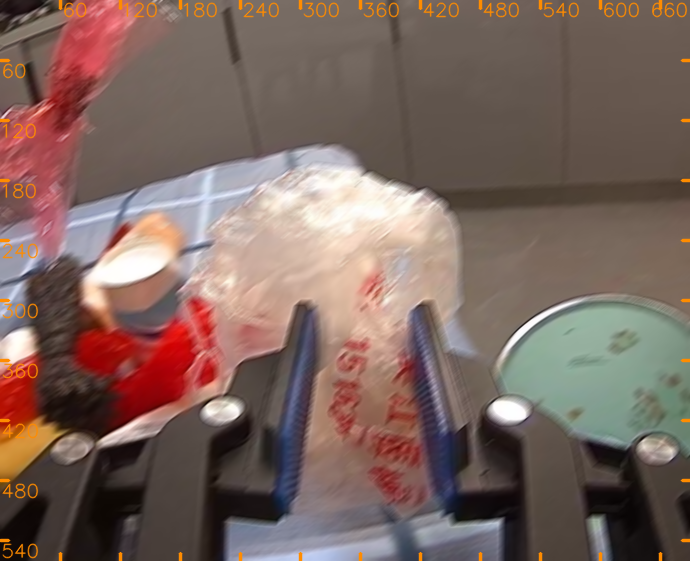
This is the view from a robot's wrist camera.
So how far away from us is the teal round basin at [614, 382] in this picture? 47.5 centimeters
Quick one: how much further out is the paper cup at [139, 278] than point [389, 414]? 15.7 centimeters
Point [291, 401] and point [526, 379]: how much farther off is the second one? 37.6 centimeters
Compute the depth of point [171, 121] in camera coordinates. 136.0 centimeters
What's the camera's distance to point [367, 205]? 12.4 centimeters
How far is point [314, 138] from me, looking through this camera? 131.1 centimeters
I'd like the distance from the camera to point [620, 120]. 109.8 centimeters
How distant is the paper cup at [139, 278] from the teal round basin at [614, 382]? 46.9 centimeters
